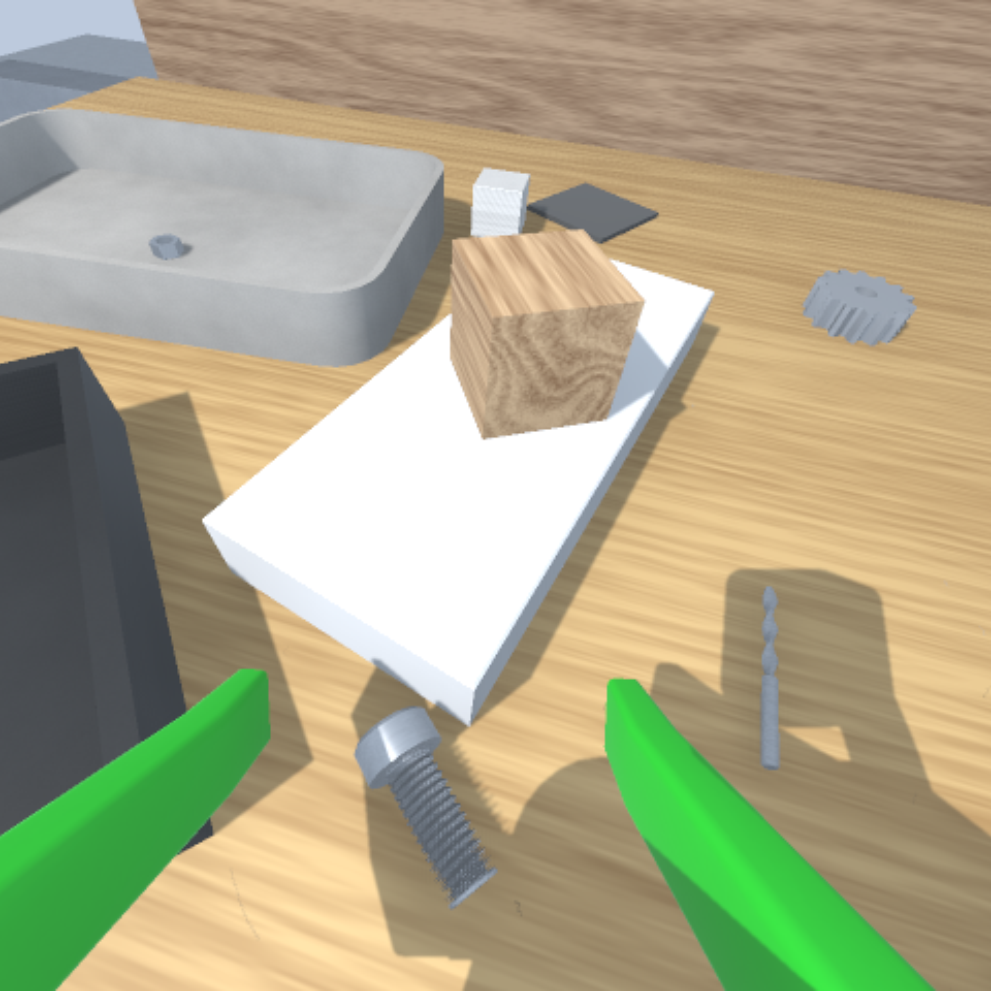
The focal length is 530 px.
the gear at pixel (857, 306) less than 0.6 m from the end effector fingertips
Yep.
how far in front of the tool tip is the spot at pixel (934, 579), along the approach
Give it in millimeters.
75 mm.
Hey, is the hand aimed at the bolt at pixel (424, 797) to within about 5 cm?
Yep.
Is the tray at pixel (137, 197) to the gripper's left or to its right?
Left.
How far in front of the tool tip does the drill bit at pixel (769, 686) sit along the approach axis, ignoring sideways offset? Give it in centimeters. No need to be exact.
4 cm.
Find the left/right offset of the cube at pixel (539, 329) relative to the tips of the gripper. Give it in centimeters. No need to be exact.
Right by 2 cm.
